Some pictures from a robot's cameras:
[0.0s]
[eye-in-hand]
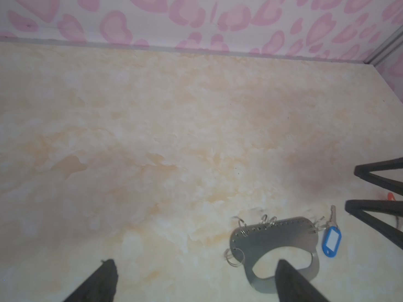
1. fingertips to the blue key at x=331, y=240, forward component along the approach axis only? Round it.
15 centimetres
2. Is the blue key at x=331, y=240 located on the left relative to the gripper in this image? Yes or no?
No
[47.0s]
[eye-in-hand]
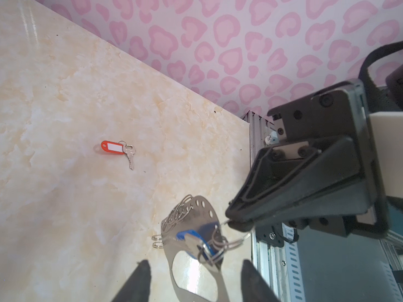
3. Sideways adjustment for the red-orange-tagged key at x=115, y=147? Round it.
15 centimetres to the left
